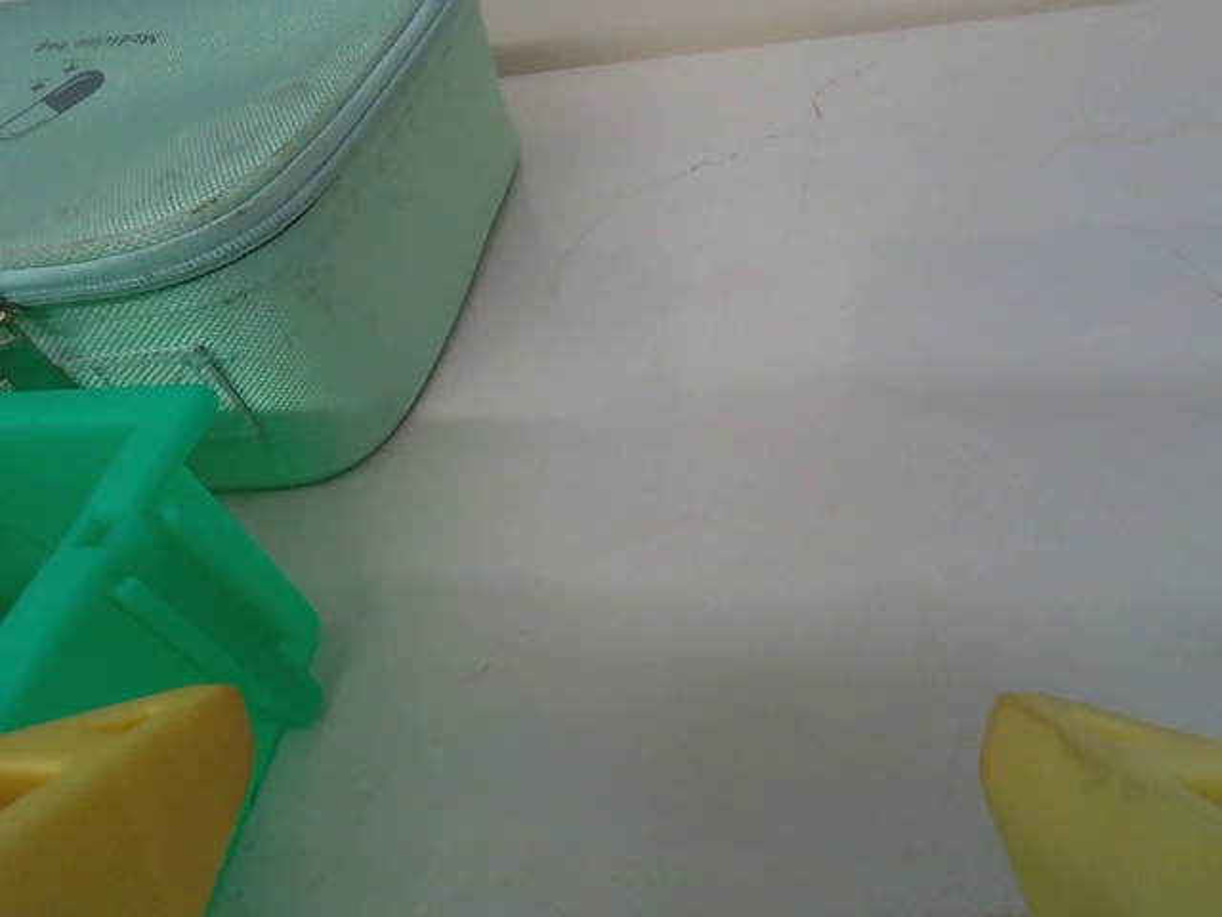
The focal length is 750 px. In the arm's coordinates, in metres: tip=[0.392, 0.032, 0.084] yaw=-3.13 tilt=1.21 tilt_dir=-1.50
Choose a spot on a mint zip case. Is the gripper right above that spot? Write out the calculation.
Mint zip case: at (249, 230)
Where the gripper would land: (670, 871)
Error right in the image: about -0.086 m
Error up in the image: about 0.118 m
Image right, in the arm's axes = (cos(yaw), sin(yaw)) = (cos(-3.13), sin(-3.13)) = (-1.000, -0.012)
Image up, in the arm's axes = (-sin(yaw), cos(yaw)) = (0.012, -1.000)
Move = error right * image right + error up * image up = -0.086 * (-1.000, -0.012) + 0.118 * (0.012, -1.000) = (0.087, -0.117) m
New position = tip + move = (0.392, 0.032) + (0.087, -0.117) = (0.479, -0.085) m
Length of the move = sqrt(0.087^2 + (-0.117)^2) = 0.146 m
Lined up (within 0.02 m)? 0.146 >= 0.02, so no
